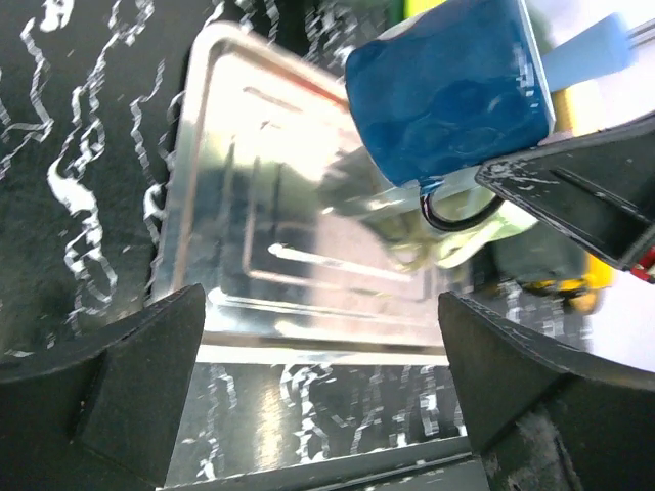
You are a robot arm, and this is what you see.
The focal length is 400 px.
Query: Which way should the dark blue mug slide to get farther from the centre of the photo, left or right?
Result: right
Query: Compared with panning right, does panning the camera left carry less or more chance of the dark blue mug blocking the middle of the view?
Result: less
